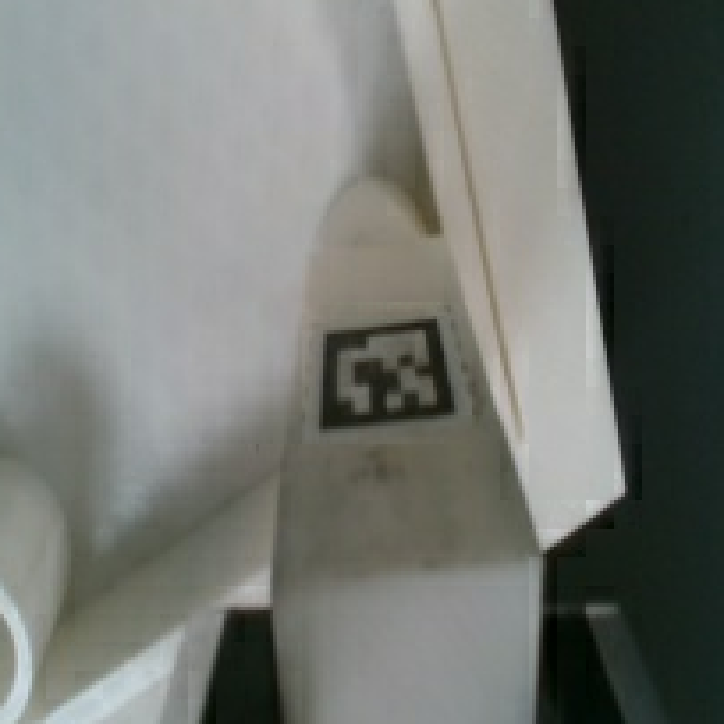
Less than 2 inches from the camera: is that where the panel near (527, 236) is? No
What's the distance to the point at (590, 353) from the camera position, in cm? The camera is 13.0 centimeters from the point at (590, 353).
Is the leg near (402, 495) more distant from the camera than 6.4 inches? No
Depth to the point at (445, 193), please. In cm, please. Somewhere near 12.2 centimeters.
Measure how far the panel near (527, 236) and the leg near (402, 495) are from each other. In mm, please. Estimated: 65 millimeters.
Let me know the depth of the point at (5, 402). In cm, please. 15.8 centimeters, roughly.
